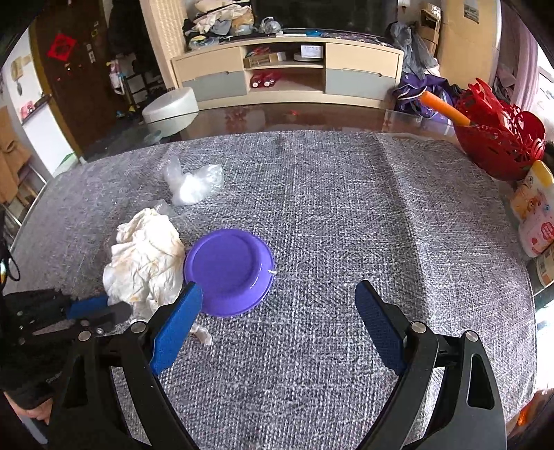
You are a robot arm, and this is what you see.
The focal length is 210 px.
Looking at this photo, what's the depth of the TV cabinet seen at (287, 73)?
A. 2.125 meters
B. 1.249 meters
B
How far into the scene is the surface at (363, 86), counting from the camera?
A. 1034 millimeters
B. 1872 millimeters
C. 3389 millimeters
A
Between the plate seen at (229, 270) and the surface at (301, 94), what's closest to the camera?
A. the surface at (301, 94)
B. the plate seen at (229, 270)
B
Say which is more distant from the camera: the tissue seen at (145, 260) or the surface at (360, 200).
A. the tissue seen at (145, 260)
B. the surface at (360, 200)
B
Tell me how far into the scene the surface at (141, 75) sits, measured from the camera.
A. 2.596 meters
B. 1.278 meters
B
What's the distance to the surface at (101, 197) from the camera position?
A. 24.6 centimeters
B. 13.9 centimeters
A
